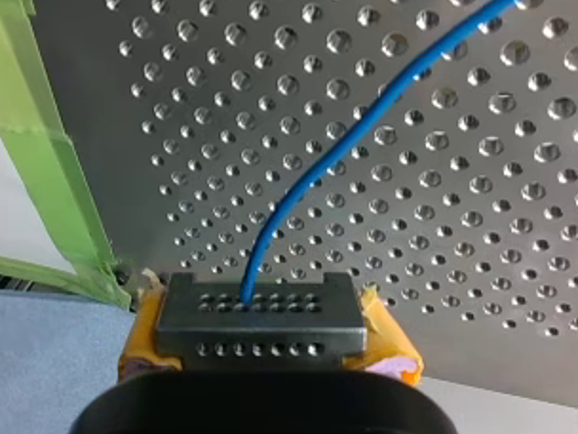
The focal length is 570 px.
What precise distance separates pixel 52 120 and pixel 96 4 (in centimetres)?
7.9

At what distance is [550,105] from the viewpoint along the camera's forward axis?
217 millimetres

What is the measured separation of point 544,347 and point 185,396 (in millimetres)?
287

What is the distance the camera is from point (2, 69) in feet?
0.888

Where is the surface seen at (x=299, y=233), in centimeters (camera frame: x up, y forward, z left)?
(-0.8, 30.0, -0.5)

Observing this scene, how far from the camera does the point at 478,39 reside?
20.6 cm

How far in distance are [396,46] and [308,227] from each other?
108mm

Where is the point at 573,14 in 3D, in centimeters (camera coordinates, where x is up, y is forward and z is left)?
(6.5, 19.3, -9.1)

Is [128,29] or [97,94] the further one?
[97,94]

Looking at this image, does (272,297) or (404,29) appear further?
(404,29)

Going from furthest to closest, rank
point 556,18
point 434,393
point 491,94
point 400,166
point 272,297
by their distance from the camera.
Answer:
point 434,393, point 400,166, point 491,94, point 556,18, point 272,297

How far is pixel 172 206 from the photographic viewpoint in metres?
0.311

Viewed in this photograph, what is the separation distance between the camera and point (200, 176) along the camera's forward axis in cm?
28.9

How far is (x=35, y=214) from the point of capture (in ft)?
1.157

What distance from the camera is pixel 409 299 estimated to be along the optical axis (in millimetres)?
316

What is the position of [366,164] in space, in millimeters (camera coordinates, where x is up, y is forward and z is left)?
(23, 257, -34)

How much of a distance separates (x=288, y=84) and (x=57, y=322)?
292 mm

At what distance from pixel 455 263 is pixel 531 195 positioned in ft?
0.174

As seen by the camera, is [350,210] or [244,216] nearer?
[350,210]

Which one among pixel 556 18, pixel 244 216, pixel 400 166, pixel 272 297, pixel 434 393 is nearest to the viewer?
pixel 272 297

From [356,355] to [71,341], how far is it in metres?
0.394

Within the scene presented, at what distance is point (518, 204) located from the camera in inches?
9.93

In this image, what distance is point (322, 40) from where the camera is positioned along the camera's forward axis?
0.220 meters
